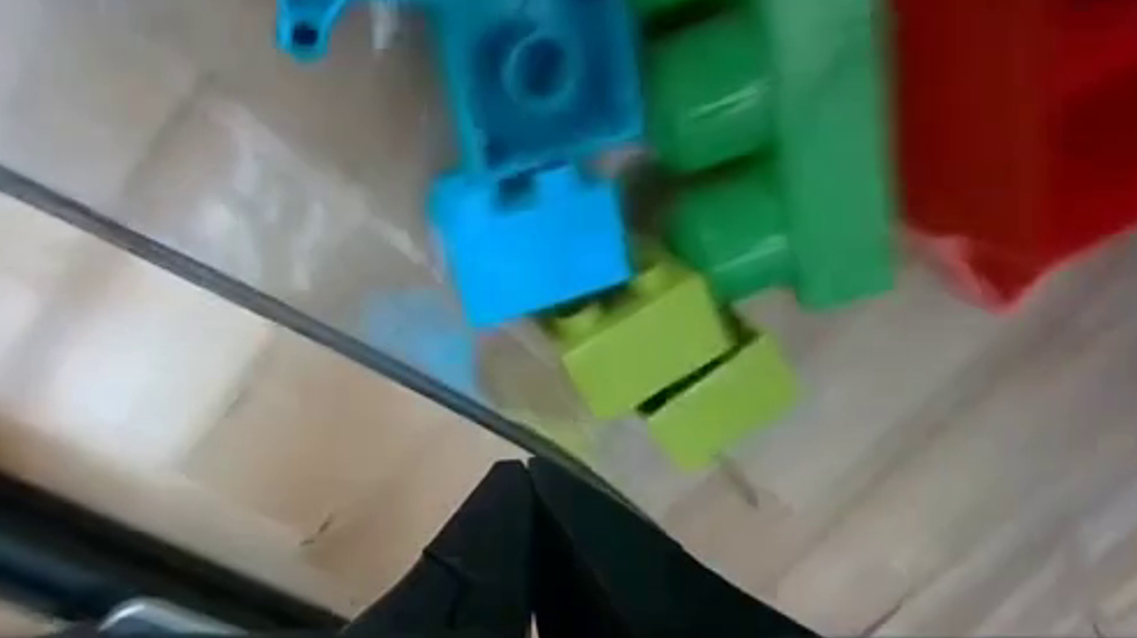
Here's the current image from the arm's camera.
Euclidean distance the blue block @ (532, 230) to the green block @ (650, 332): 4 centimetres
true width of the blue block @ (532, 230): 4 centimetres
